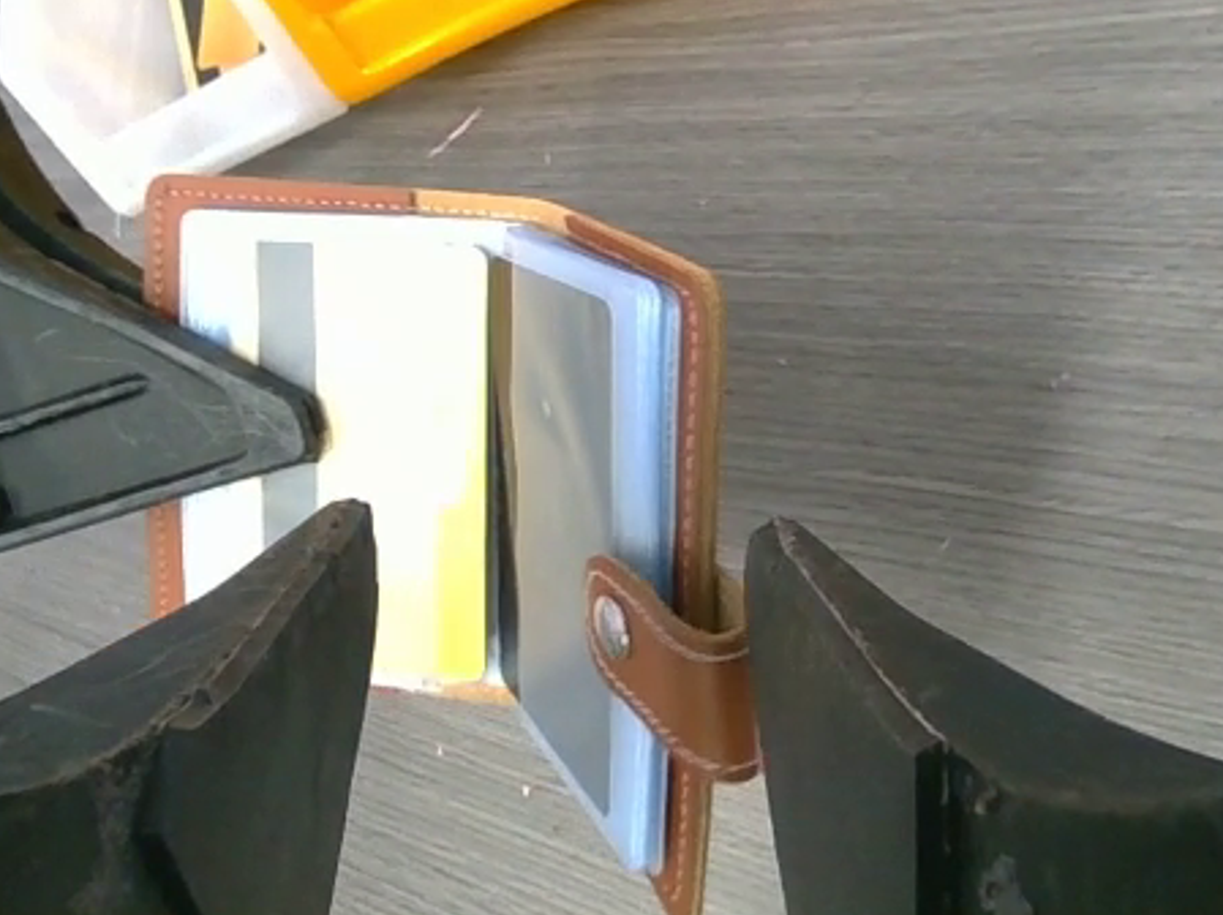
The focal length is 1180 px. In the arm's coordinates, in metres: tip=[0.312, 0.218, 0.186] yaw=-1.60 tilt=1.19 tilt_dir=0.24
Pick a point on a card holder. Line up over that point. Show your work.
Card holder: at (665, 644)
Where the gripper would land: (649, 557)
Offset right in the picture ≈ 0.005 m
Offset up in the picture ≈ -0.013 m
Picture right, in the arm's axes = (cos(yaw), sin(yaw)) = (cos(-1.60), sin(-1.60)) = (-0.029, -1.000)
Picture up, in the arm's axes = (-sin(yaw), cos(yaw)) = (1.000, -0.029)
Move = offset right × picture right + offset up × picture up = 0.005 × (-0.029, -1.000) + (-0.013) × (1.000, -0.029) = (-0.013, -0.005) m
New position = tip + move = (0.312, 0.218) + (-0.013, -0.005) = (0.299, 0.213) m
Distance to move = √((-0.013)² + (-0.005)²) = 0.014 m
Lined up before the move (within 0.02 m)? 0.014 < 0.02, so yes
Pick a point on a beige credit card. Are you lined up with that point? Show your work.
Beige credit card: at (339, 298)
Where the gripper would land: (649, 557)
Offset right in the picture ≈ -0.074 m
Offset up in the picture ≈ 0.054 m
Picture right, in the arm's axes = (cos(yaw), sin(yaw)) = (cos(-1.60), sin(-1.60)) = (-0.029, -1.000)
Picture up, in the arm's axes = (-sin(yaw), cos(yaw)) = (1.000, -0.029)
Move = offset right × picture right + offset up × picture up = -0.074 × (-0.029, -1.000) + 0.054 × (1.000, -0.029) = (0.056, 0.072) m
New position = tip + move = (0.312, 0.218) + (0.056, 0.072) = (0.368, 0.290) m
Distance to move = √(0.056² + 0.072²) = 0.091 m
Lined up (within 0.02 m)? 0.091 ≥ 0.02, so no
